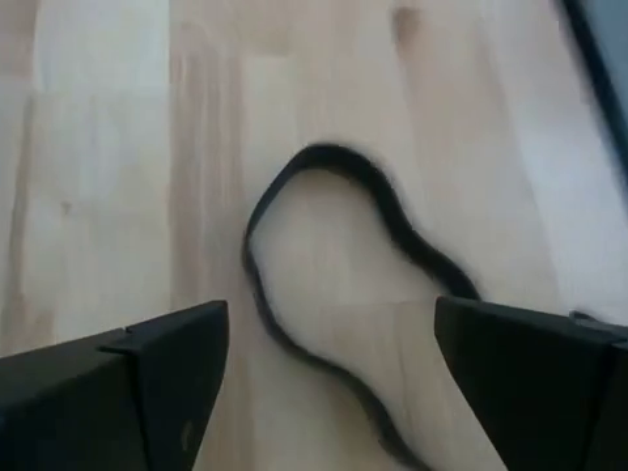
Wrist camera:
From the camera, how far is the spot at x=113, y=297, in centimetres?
roughly 12.2 centimetres
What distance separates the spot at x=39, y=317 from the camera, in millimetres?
roughly 116 millimetres
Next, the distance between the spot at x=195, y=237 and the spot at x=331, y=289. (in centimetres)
roughly 4.7 centimetres
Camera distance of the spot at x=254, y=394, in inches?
roughly 4.8 inches
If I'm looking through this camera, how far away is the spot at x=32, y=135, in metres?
roughly 0.132 metres
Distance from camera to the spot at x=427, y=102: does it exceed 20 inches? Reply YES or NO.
NO
